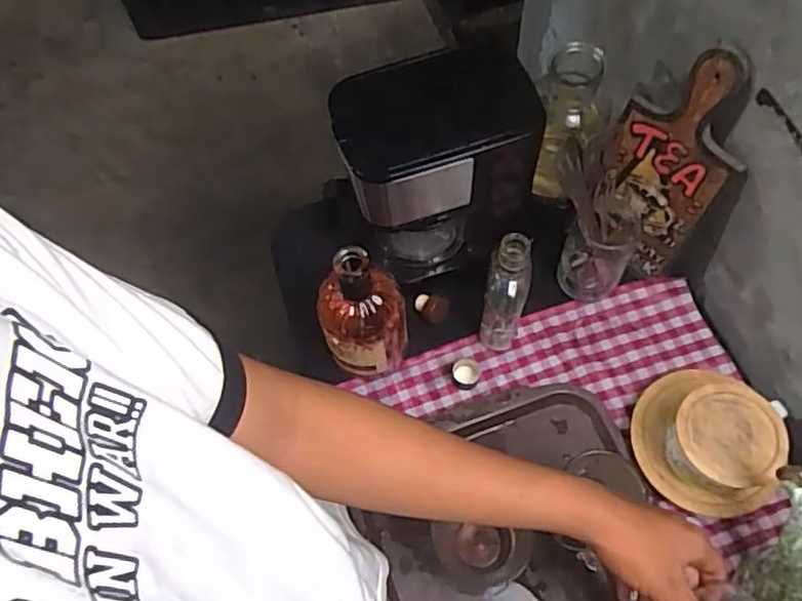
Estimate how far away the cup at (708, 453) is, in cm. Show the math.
Edges: (630, 441), (789, 441)
Actual size: about 16.5 cm
Size in the image = 789 - 630 = 159 px
Focal length: about 660 px
Depth = focal length * actual size / size in the image = 660 * 16.5 / 159 = 68.5 cm
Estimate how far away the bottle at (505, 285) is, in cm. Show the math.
Edges: (517, 232), (497, 351)
Actual size: about 13.4 cm
Size in the image = sqrt((517 - 497)^2 + (351 - 232)^2) = 121 px
Depth = focal length * actual size / size in the image = 660 * 13.4 / 121 = 73.1 cm
